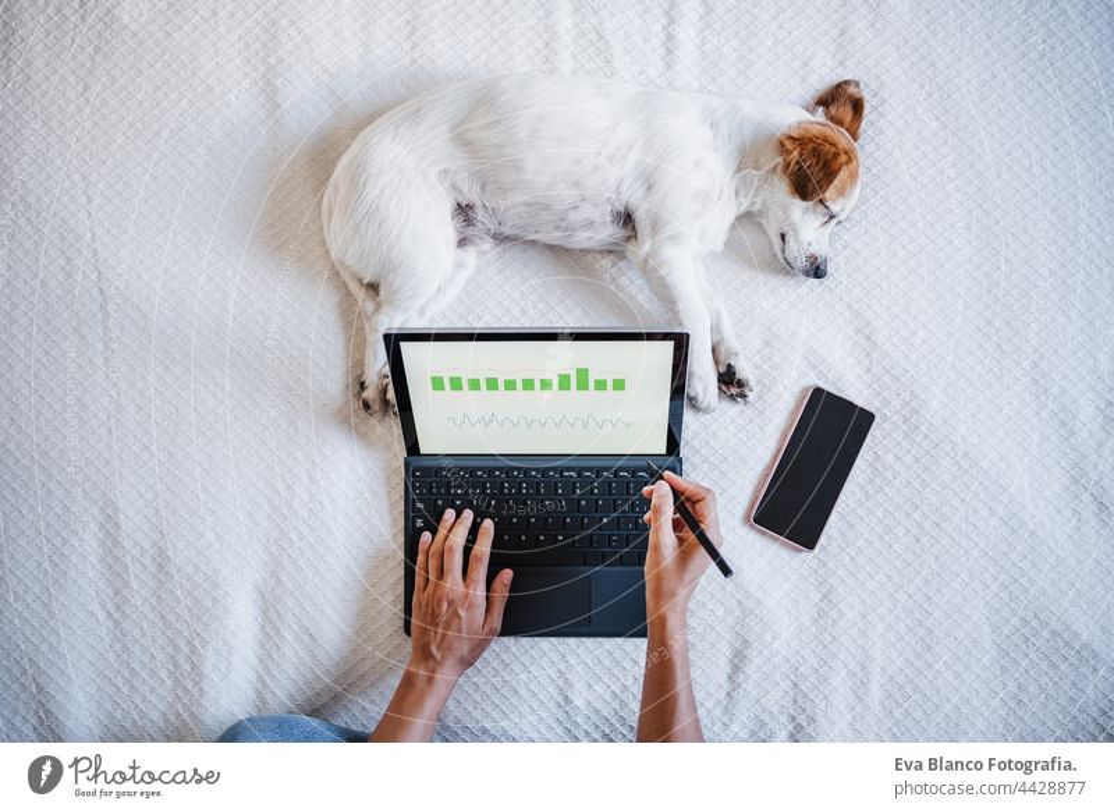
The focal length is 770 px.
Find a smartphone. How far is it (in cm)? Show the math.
Location: (812, 468)
Edges: (779, 537), (844, 399)
Span in the image = √((844 − 779)² + (537 − 399)²) = 153 px
Actual span ≈ 15.8 cm
Depth = focal length × actual span ÷ span in the image = 770 × 15.8 ÷ 153 = 79.5 cm
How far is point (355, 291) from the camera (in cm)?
79.7
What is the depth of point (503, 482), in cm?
78.0
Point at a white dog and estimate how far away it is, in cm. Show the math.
Location: (585, 197)
Edges: (322, 213), (857, 176)
Span in the image = √((857 − 322)² + (213 − 176)²) = 536 px
Actual span ≈ 52.2 cm
Depth = focal length × actual span ÷ span in the image = 770 × 52.2 ÷ 536 = 75.0 cm
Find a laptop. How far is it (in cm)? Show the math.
Location: (543, 460)
Edges: (485, 332), (618, 636)
Span in the image = √((618 − 485)² + (636 − 332)²) = 332 px
Actual span ≈ 33.2 cm
Depth = focal length × actual span ÷ span in the image = 770 × 33.2 ÷ 332 = 77.0 cm
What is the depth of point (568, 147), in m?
0.738
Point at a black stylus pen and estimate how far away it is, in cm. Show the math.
Location: (694, 524)
Edges: (650, 463), (730, 576)
Span in the image = √((730 − 650)² + (576 − 463)²) = 138 px
Actual span ≈ 13.8 cm
Depth = focal length × actual span ÷ span in the image = 770 × 13.8 ÷ 138 = 77.0 cm
